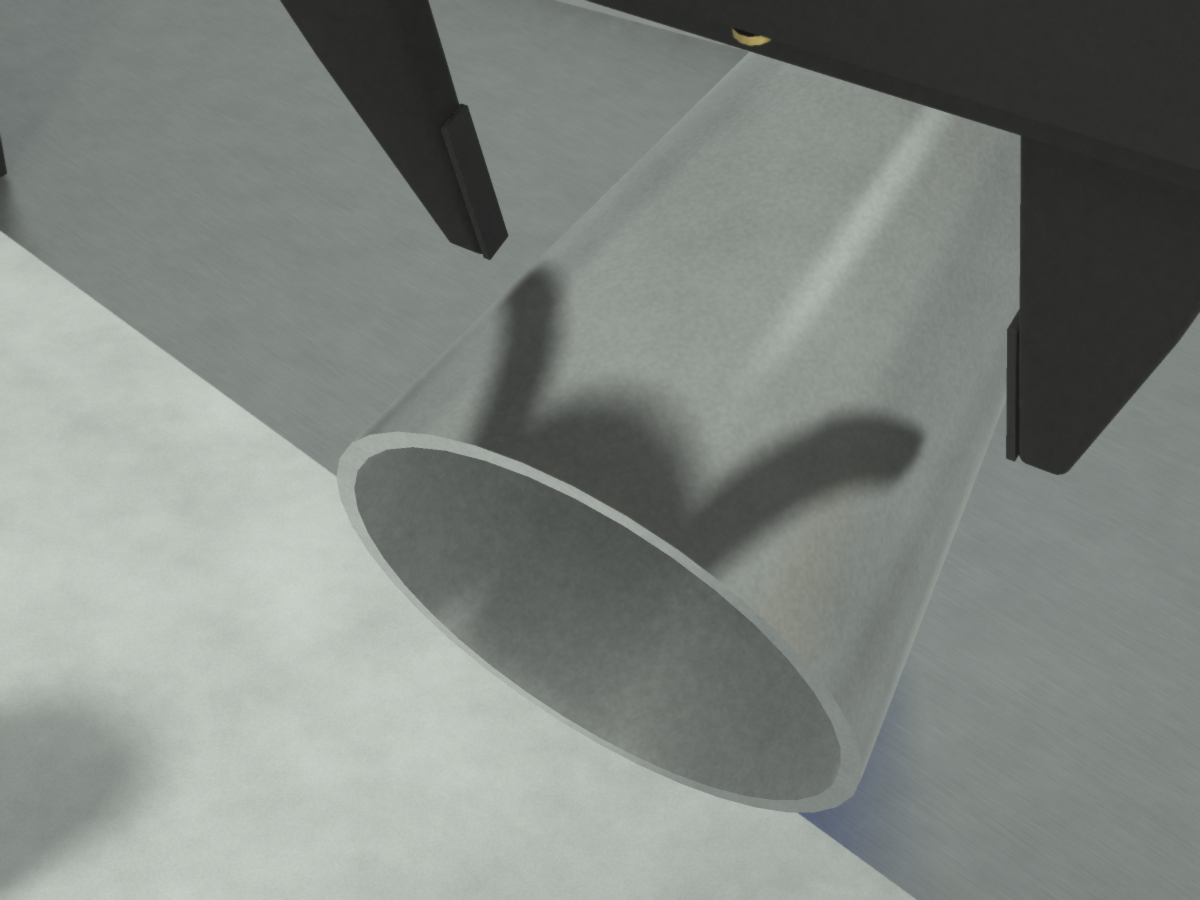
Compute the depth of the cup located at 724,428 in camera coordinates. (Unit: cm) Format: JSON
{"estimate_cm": 24.2}
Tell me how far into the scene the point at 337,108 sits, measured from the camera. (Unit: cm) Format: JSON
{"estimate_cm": 280.1}
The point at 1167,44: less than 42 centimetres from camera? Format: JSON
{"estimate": true}
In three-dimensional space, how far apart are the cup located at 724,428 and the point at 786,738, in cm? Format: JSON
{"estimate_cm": 6.6}
